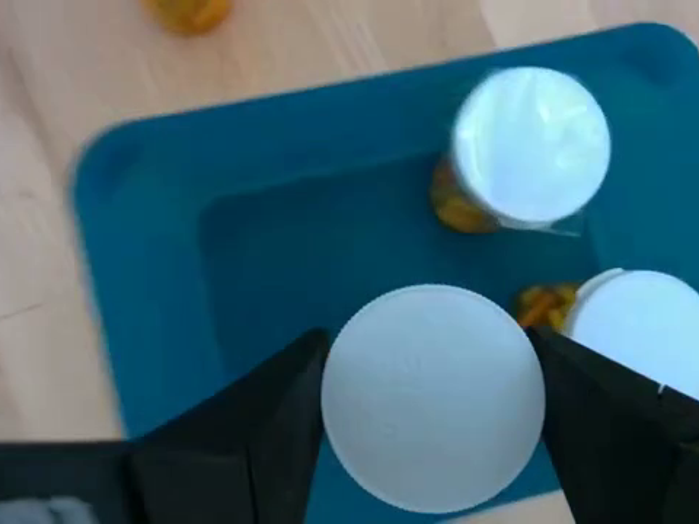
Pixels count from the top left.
> distance camera the bottle located at (434, 396)
A rough figure will do. Reply in plain English.
4 inches or so.
> Distance of the spot at pixel (364, 326) from the lens? A rough figure will do. Reply in plain English.
Looks like 4 inches.
> For my depth test, please say which of the spot at pixel (664, 169) and the spot at pixel (6, 182) is the farther object. Reply in plain English.
The farther one is the spot at pixel (6, 182).
> which one closer to camera, the spot at pixel (479, 195) or the spot at pixel (203, 255)? Reply in plain English.
Closer: the spot at pixel (479, 195)
> Work out how far the spot at pixel (168, 240) is from the camera's viewpoint. A rough figure will do. Reply in plain English.
I'd say 7 inches.
